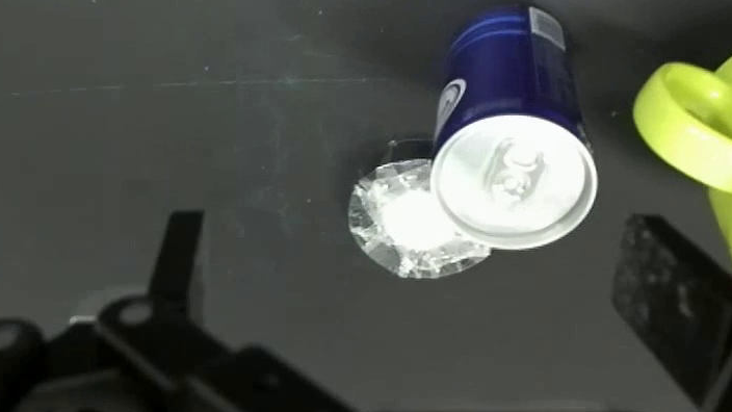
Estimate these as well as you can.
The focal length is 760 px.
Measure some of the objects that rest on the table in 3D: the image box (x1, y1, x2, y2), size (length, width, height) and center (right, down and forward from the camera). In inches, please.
- blue soda can: [430, 5, 597, 249], [2.1, 2.0, 4.1], [2.2, -1.6, 12.0] in

